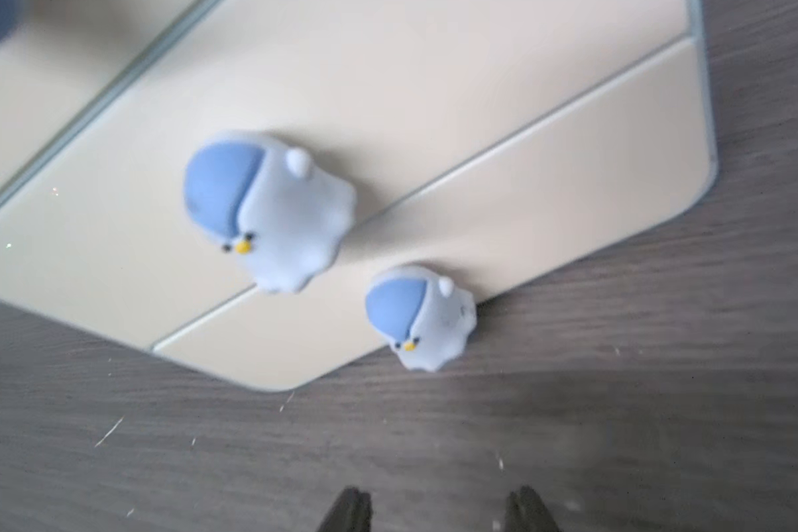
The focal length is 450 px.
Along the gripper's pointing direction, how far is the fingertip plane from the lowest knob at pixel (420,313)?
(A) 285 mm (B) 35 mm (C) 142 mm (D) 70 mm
B
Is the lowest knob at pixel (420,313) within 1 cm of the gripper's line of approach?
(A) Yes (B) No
B
